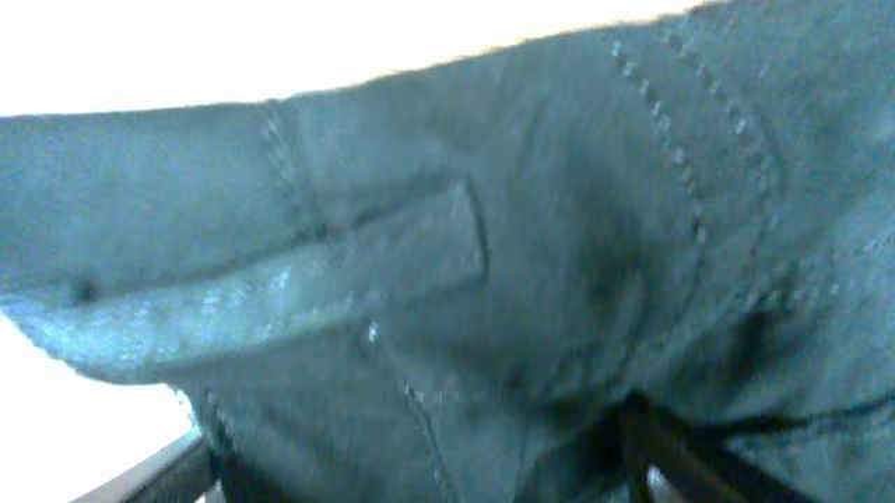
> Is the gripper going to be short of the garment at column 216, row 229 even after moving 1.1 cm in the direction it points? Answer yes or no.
yes
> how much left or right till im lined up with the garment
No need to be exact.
left: 5 cm
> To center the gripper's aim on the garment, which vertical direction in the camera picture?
up
